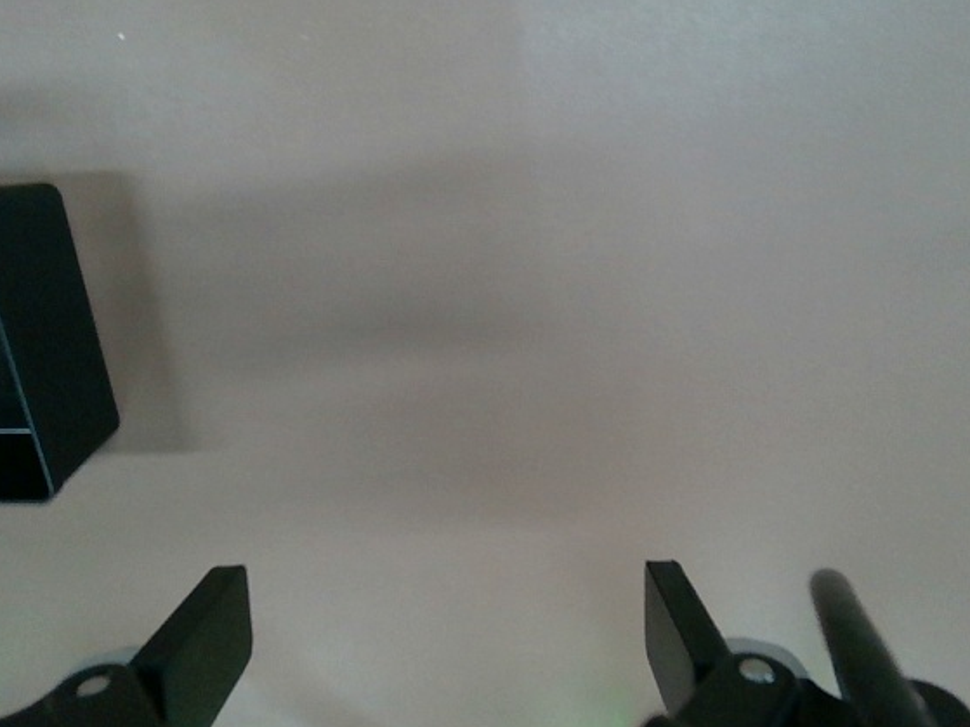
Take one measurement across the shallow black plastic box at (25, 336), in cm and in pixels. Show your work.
Physical size ≈ 24.4 cm
Edges: (25, 186), (25, 500)
Size in pixels = 500 − 186 = 314 px
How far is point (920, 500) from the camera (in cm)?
55.5
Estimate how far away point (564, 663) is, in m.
0.654
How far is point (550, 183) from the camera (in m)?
0.497
